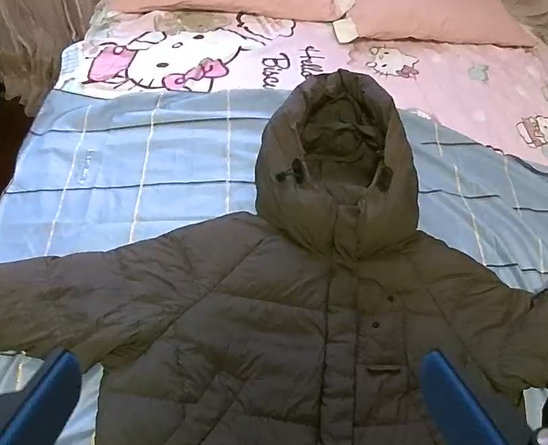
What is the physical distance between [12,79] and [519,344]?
6.623 feet

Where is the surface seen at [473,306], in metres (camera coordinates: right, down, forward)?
(0.318, 0.129, 0.595)

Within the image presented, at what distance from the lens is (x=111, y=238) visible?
2.127 feet

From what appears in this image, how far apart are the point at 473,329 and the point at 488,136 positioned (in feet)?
1.644

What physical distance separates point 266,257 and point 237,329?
121 millimetres

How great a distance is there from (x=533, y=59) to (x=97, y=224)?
136.0 cm

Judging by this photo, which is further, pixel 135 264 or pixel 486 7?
pixel 486 7

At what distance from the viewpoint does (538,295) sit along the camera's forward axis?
603 mm

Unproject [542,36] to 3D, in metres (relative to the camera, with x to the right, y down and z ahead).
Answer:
(1.050, -0.723, 1.240)

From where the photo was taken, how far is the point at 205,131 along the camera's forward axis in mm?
800

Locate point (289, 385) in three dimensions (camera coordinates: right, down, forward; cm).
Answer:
(2.2, 21.2, 51.2)

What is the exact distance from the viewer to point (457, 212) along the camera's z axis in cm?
72.1

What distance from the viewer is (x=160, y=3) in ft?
3.376

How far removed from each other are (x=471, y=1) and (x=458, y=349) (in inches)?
45.06

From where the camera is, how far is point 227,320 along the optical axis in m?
0.556

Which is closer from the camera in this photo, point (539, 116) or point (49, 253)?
point (49, 253)

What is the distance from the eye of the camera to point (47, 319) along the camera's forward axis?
51.1 cm

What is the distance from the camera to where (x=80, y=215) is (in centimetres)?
67.0

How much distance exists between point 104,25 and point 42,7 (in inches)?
20.19

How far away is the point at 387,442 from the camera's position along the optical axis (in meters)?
0.465

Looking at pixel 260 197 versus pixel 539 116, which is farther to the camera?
pixel 539 116
